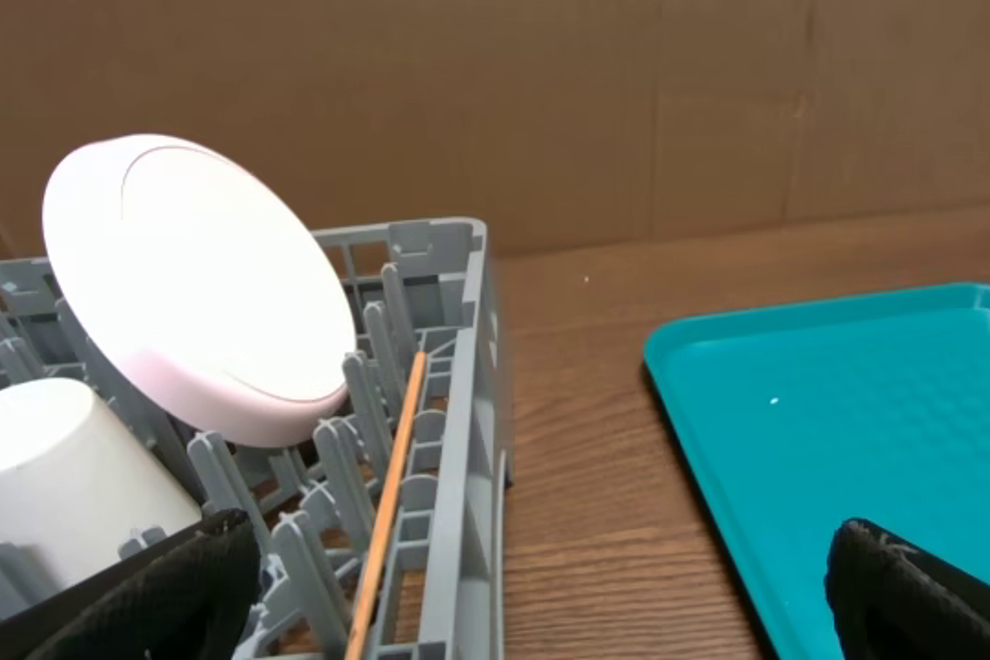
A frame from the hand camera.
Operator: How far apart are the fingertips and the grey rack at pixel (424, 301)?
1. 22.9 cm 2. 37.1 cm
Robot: 2.
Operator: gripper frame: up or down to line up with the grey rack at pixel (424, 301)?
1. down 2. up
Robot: 1.
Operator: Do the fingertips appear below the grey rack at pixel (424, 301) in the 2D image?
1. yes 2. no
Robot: 1.
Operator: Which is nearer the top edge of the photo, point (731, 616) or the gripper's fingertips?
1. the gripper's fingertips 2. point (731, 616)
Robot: 1.
